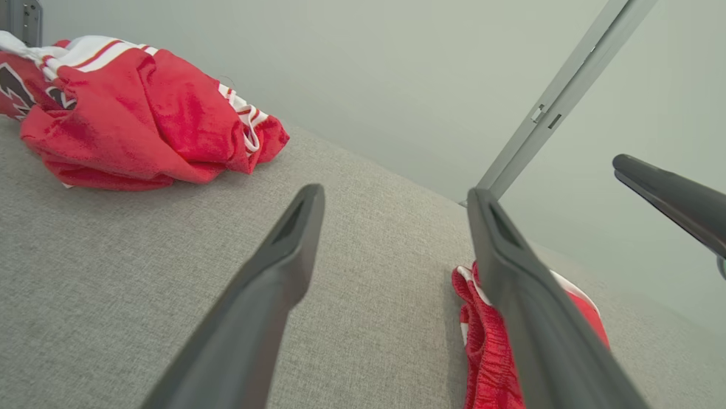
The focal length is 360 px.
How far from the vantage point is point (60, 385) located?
164 mm

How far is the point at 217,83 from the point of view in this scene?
0.33m

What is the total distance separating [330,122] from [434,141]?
20.1 cm

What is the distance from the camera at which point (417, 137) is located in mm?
670

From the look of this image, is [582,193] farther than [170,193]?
Yes

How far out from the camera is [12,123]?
9.89 inches

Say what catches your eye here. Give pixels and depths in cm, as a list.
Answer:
- garment [488,361]: 23.3 cm

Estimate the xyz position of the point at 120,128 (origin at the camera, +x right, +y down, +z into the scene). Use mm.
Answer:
(-137, -43, 206)

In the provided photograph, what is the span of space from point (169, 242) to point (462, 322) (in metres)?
0.22

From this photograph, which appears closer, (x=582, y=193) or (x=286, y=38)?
(x=286, y=38)

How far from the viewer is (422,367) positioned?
0.810 feet

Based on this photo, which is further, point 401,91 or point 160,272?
point 401,91

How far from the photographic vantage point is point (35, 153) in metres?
0.24

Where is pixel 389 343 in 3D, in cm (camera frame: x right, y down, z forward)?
(1.8, 9.4, 24.9)

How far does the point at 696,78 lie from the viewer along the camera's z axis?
59.0 centimetres

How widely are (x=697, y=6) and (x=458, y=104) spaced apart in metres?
0.43

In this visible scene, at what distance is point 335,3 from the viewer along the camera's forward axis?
0.53 metres

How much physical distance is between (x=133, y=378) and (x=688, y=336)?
63.5 centimetres
